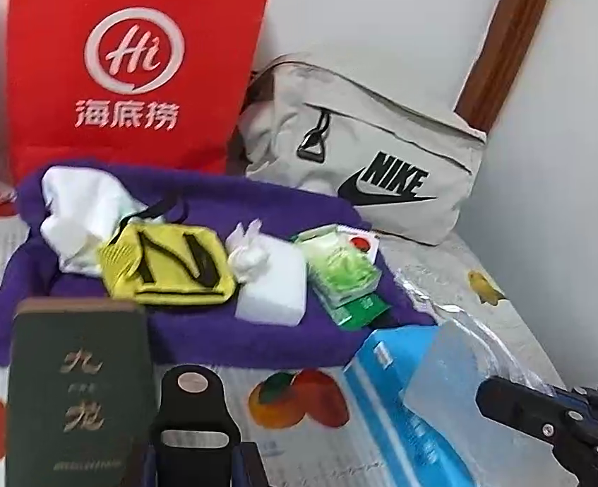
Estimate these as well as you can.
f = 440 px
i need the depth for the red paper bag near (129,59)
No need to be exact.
34 centimeters

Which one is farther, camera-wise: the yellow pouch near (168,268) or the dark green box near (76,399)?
the yellow pouch

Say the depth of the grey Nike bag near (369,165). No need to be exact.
50 centimeters

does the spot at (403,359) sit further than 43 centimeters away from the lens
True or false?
false

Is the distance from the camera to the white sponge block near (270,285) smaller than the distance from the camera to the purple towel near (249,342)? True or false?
false

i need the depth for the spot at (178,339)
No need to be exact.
28 centimeters

